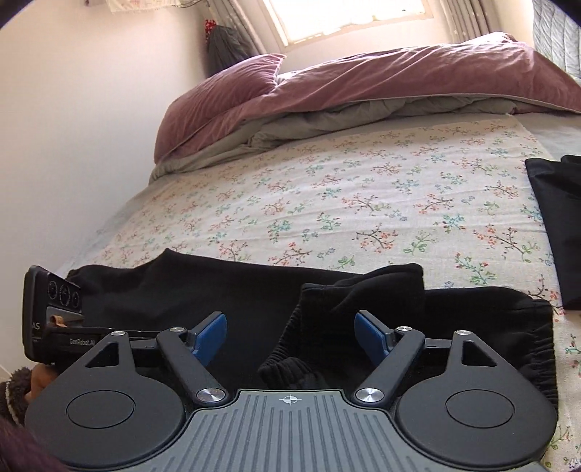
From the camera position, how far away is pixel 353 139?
2.101 ft

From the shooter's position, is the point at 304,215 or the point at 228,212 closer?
the point at 304,215

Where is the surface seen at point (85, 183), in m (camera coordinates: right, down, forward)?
(-1.290, -0.425, 1.301)

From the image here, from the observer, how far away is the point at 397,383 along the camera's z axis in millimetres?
61

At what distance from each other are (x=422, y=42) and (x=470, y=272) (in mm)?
2473

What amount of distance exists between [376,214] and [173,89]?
2276 mm

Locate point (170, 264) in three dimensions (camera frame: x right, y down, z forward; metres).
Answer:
(-0.205, 0.023, 0.428)

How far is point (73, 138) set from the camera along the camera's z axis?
1.184m

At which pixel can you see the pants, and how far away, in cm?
[203, 301], 33.9 cm

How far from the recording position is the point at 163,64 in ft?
5.578

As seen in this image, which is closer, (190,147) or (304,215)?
(304,215)

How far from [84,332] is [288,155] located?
0.654 metres

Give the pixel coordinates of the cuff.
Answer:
[286, 359]

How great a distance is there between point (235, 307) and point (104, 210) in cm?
164.3

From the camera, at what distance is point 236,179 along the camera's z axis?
27.37 inches

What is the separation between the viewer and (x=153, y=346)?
0.081 m

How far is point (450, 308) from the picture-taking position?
19.3cm

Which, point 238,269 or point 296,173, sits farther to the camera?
point 296,173

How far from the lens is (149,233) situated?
663mm
